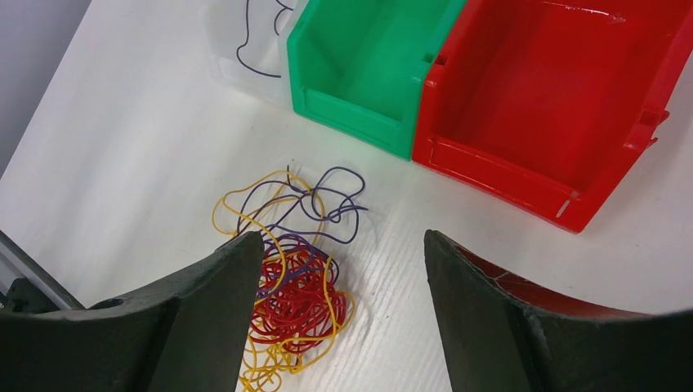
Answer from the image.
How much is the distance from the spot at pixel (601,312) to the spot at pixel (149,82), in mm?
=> 533 mm
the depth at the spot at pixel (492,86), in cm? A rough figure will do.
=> 28 cm
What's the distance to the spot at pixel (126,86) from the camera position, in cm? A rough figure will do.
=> 48 cm
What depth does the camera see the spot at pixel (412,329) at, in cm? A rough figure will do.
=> 27 cm
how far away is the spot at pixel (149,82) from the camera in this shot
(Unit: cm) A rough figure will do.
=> 47 cm
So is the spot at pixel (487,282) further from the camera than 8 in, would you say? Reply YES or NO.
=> NO
